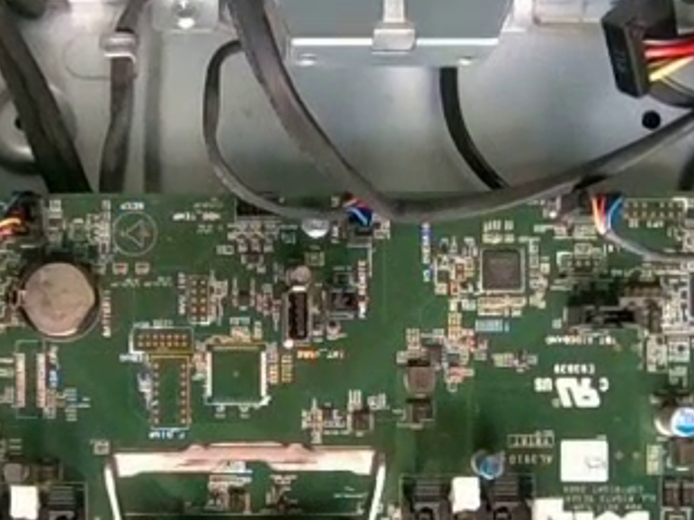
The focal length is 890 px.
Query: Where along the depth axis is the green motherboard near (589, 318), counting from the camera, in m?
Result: 0.252 meters.
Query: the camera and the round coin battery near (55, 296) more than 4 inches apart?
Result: Yep.
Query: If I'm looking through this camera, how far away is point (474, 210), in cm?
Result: 25.2 centimeters.
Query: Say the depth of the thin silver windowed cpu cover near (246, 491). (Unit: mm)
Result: 239 millimeters.
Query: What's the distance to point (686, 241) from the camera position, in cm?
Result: 26.5 centimeters.
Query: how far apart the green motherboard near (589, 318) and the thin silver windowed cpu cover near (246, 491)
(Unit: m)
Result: 0.104 meters.
